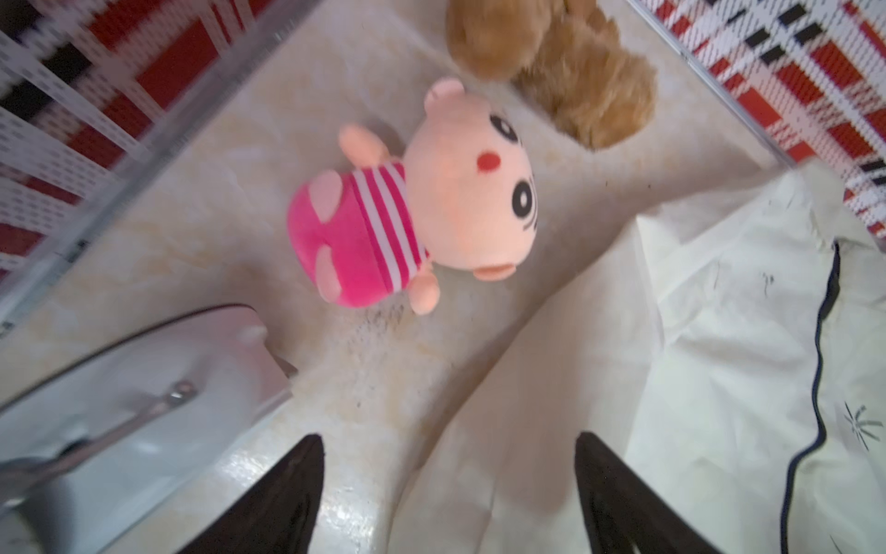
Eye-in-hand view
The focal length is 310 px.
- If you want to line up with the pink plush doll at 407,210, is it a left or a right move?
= left
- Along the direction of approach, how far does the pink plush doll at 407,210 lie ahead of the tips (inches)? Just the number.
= 5.1
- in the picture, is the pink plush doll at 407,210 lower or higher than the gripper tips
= higher
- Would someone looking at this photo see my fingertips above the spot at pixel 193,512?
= yes
